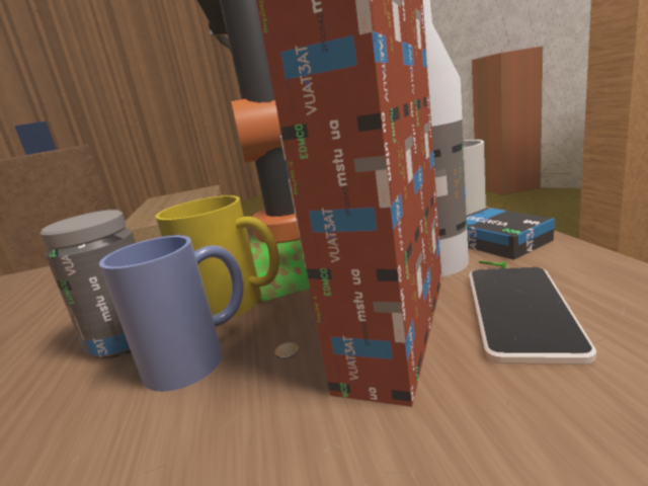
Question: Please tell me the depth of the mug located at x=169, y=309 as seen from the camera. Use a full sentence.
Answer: Judging by eye, the mug located at x=169, y=309 is 11.5 inches from the camera.

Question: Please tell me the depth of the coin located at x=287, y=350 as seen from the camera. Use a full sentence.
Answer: Judging by eye, the coin located at x=287, y=350 is 13.0 inches from the camera.

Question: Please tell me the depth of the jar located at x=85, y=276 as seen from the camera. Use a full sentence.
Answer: Judging by eye, the jar located at x=85, y=276 is 13.2 inches from the camera.

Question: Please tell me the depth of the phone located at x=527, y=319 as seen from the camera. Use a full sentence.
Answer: Judging by eye, the phone located at x=527, y=319 is 12.1 inches from the camera.

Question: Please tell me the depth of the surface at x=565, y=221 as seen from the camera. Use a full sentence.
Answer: Judging by eye, the surface at x=565, y=221 is 97.3 inches from the camera.

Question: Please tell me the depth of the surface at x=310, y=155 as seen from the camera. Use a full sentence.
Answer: Judging by eye, the surface at x=310, y=155 is 8.5 inches from the camera.

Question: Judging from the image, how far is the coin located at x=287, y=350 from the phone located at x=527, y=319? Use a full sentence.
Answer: Between the coin located at x=287, y=350 and the phone located at x=527, y=319, the distance is 7.4 inches.

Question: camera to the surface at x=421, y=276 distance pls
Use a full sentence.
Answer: In camera coordinates, the surface at x=421, y=276 has a depth of 11.6 inches.

